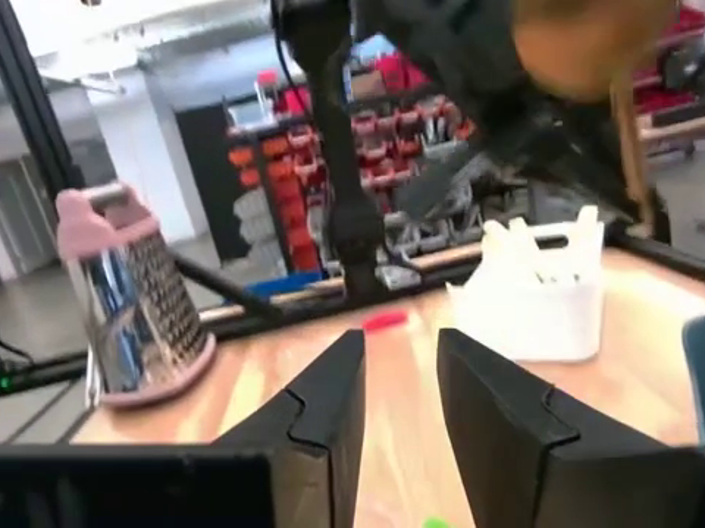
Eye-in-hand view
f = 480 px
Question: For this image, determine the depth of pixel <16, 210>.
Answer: About 480.5 cm from the camera.

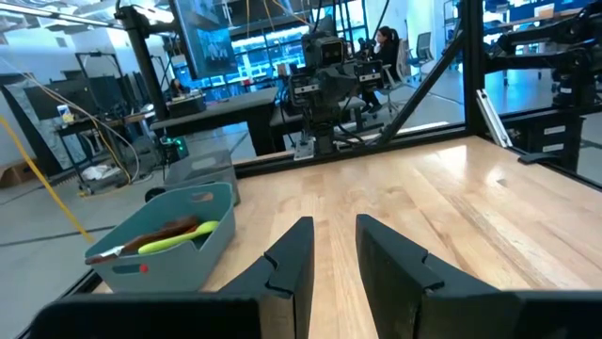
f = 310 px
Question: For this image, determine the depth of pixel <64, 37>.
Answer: About 464.9 cm from the camera.

